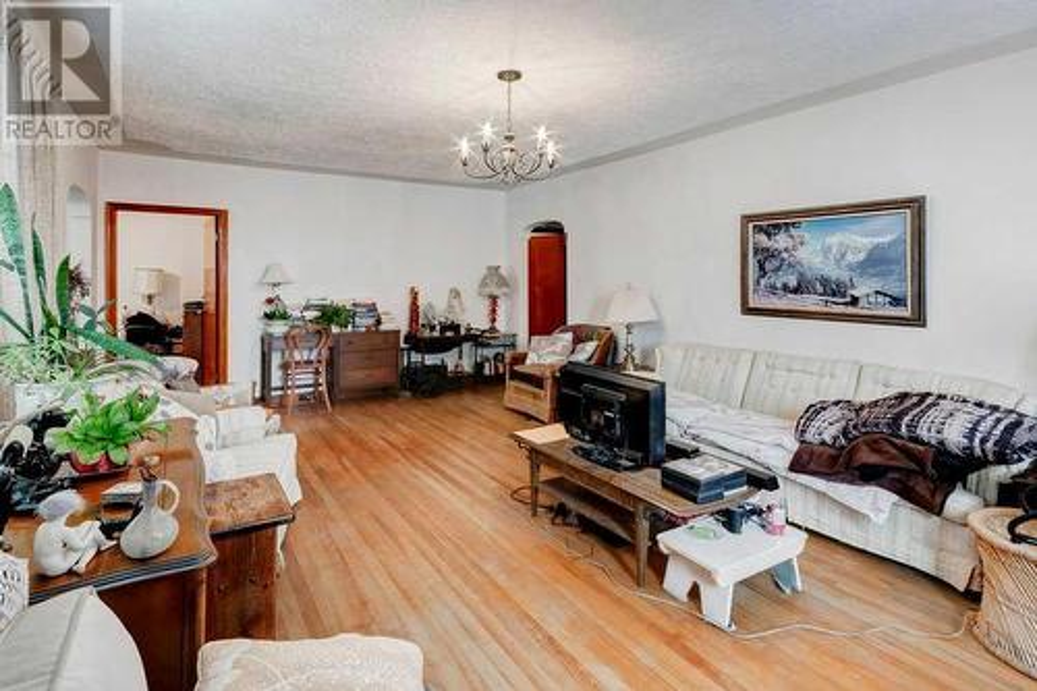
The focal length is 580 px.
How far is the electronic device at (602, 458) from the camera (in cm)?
295.3
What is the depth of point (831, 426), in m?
3.174
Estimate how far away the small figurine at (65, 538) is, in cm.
129.8
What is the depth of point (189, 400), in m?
3.246
